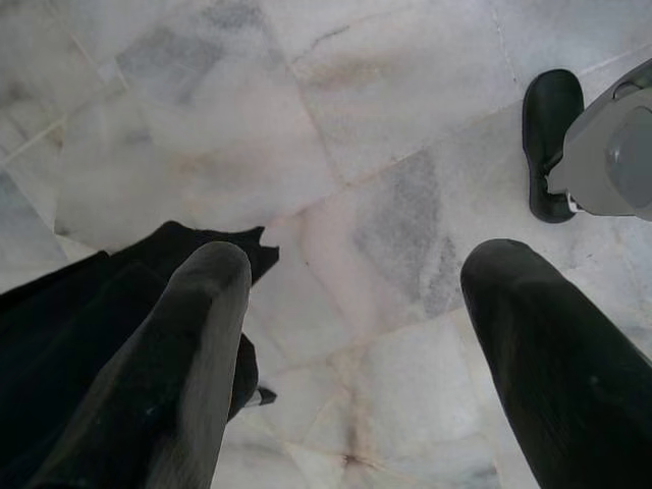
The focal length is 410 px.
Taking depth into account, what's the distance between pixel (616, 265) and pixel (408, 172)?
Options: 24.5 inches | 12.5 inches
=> 12.5 inches
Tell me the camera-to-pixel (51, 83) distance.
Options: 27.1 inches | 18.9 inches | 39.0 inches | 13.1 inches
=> 27.1 inches
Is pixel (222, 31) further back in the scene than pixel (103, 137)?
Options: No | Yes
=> No
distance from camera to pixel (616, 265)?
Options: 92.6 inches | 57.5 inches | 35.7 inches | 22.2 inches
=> 22.2 inches
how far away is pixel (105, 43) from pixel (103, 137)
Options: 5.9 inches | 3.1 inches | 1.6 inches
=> 5.9 inches
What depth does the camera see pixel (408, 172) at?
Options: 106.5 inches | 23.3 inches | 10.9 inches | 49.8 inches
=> 23.3 inches
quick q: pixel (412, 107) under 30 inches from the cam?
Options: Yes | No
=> Yes
